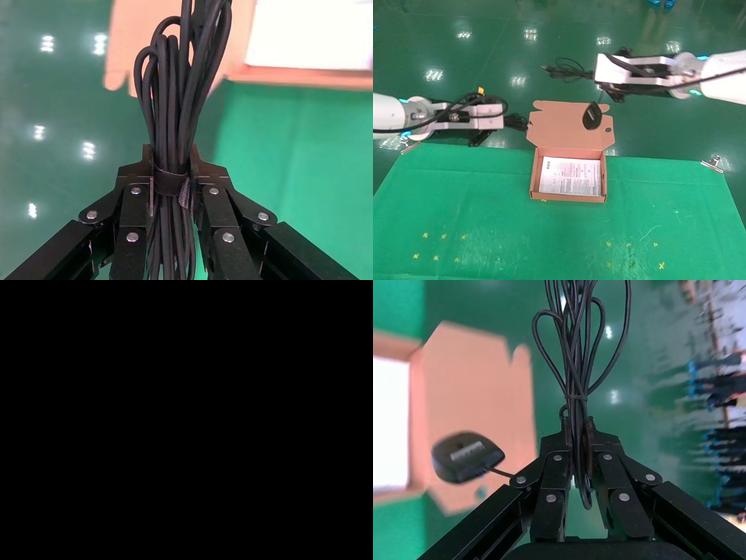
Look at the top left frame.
what depth is point (145, 10) at
In m, please. Reply in plain English.

The image puts point (145, 10) at a depth of 0.499 m.

Check which of point (170, 92) and point (238, 7) is farther from the camera. Reply in plain English.

Comparing how far point (170, 92) and point (238, 7) are from the camera, the farther is point (238, 7).

Is point (250, 180) at a shallower depth than point (27, 243)?

Yep

Judge whether point (369, 71) lies more than 0.7 m away from the camera.

Nope

